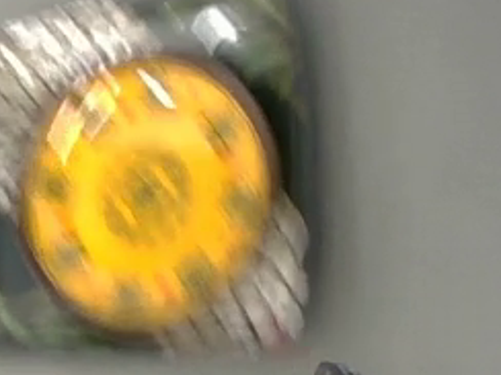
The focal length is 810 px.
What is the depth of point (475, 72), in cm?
37.8
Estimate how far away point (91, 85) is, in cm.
45.4
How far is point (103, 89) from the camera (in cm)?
44.9
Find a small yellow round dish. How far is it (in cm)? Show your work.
Location: (150, 177)
Edges: (52, 286), (248, 91)
Apparent span = sqrt((248 - 52)^2 + (286 - 91)^2) = 276 px
True span: about 14.8 cm
Depth = focal length * true span / apparent span = 810 * 14.8 / 276 = 43.4 cm
